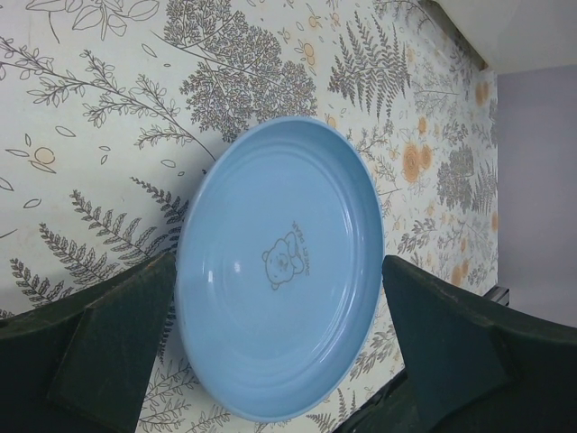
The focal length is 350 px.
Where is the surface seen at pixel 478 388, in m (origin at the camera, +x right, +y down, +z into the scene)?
(0.043, 0.037, 0.076)

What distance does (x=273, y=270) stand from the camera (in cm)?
24.7

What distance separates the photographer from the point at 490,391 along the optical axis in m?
0.072

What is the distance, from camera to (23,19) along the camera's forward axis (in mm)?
147

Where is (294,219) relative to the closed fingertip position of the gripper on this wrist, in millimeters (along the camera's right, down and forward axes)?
(11, -18, 112)

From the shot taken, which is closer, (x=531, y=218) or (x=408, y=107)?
(x=408, y=107)

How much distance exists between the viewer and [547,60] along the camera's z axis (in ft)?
1.626

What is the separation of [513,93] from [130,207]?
744 mm

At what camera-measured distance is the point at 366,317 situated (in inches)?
11.70

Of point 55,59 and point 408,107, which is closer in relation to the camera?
point 55,59

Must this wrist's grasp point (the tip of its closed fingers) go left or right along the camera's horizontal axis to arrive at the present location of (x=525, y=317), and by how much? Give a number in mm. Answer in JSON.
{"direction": "right", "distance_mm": 56}

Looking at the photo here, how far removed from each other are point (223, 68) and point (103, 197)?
0.108m

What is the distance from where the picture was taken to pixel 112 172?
173 millimetres

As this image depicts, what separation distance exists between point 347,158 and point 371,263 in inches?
3.76

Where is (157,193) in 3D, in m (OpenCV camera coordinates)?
(-0.067, -0.014, 0.190)

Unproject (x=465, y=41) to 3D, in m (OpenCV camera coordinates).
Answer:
(0.279, -0.269, 0.528)

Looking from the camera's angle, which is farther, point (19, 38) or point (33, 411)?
point (19, 38)

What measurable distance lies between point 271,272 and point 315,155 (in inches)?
3.63

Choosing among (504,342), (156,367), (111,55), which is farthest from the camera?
(156,367)

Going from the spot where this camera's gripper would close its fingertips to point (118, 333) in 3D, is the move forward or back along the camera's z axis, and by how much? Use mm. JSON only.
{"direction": "back", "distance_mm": 49}

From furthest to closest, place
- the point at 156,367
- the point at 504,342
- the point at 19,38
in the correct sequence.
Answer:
1. the point at 156,367
2. the point at 19,38
3. the point at 504,342

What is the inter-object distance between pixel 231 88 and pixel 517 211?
0.678 metres

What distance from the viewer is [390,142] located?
369 millimetres

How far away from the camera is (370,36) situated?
0.336 metres

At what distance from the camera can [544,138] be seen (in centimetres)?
63.9

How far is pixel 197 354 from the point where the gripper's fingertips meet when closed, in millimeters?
77

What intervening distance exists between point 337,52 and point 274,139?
4.87 inches
